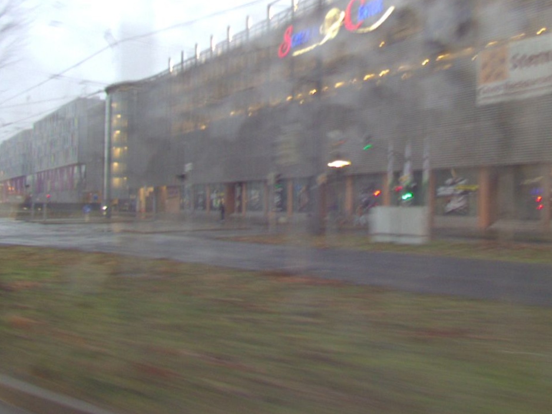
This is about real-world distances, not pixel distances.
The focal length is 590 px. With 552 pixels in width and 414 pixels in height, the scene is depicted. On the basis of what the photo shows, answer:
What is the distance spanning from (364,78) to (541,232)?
72.7ft

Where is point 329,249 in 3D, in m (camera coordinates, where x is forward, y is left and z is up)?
(21.53, -1.98, -1.50)

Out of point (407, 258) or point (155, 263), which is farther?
point (407, 258)

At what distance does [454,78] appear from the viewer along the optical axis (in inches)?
1791

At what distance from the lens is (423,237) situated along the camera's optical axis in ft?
71.0

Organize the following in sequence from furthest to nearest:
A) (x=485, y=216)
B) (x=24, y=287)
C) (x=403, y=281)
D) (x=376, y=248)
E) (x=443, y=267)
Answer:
1. (x=485, y=216)
2. (x=376, y=248)
3. (x=443, y=267)
4. (x=403, y=281)
5. (x=24, y=287)

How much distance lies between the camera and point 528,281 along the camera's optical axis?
12.2 meters

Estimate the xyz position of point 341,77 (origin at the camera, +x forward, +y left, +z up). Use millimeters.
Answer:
(63261, -7241, 13683)

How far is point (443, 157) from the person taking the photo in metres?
46.5

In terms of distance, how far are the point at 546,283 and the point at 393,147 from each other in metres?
40.6

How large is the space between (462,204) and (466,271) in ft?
107

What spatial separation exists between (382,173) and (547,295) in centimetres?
4274

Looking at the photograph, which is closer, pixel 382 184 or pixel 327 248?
pixel 327 248

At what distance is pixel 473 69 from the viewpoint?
145 ft

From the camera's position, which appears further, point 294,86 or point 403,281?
point 294,86

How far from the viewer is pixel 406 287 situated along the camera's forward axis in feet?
37.5

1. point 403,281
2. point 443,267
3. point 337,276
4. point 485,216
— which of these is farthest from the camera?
point 485,216

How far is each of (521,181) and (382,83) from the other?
608 inches

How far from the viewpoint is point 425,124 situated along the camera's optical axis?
48713 millimetres

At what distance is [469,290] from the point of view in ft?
34.9

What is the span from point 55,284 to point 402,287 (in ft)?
21.8

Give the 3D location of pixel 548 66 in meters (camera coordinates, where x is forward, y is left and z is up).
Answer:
(38.44, -18.32, 9.19)

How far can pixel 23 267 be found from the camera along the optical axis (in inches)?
580
